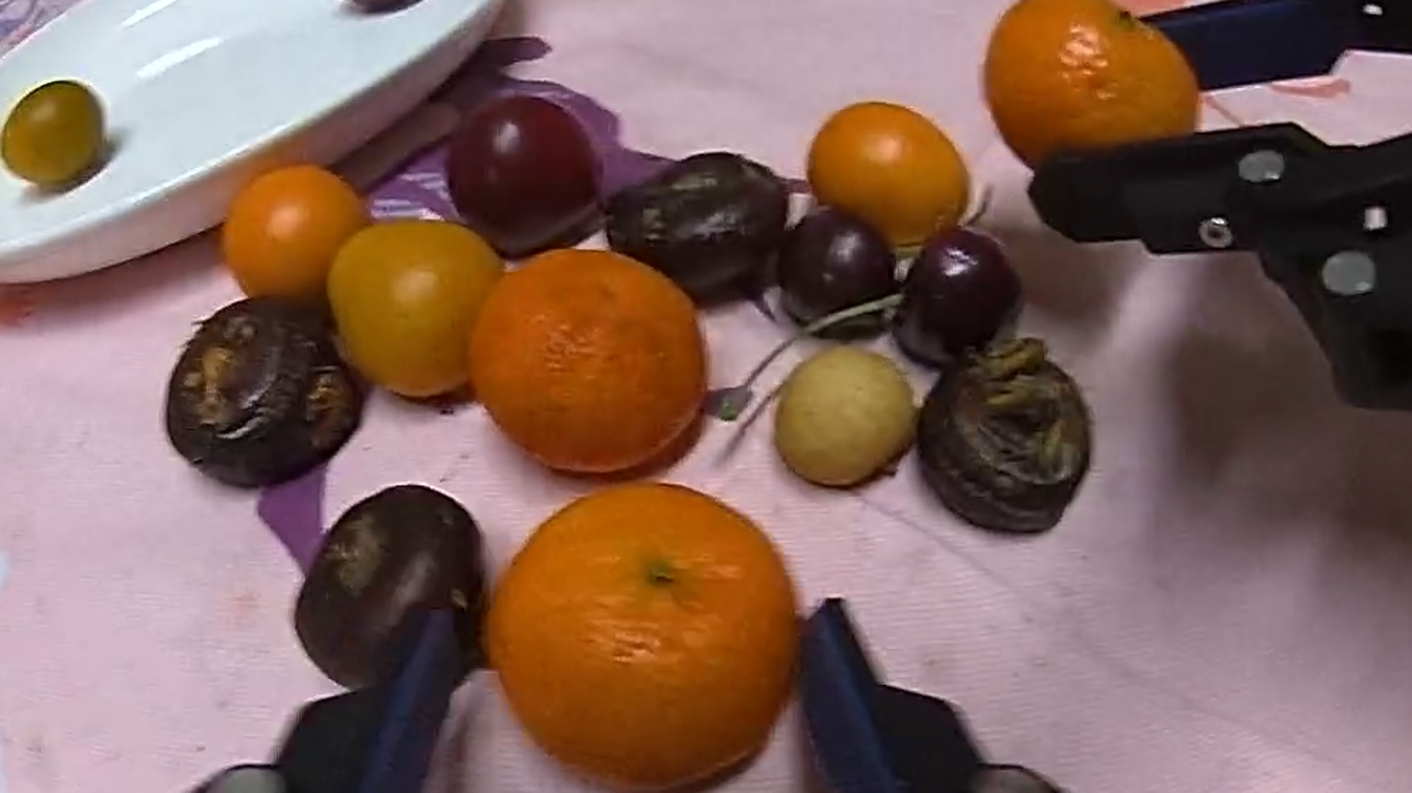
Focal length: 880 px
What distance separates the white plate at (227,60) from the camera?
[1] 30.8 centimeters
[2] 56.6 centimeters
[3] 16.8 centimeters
[1] 30.8 centimeters

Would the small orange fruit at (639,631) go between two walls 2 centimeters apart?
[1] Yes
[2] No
[2] No

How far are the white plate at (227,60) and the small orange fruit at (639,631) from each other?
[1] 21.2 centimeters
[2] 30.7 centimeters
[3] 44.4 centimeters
[2] 30.7 centimeters

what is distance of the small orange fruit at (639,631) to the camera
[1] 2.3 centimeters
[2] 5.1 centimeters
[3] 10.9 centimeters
[3] 10.9 centimeters

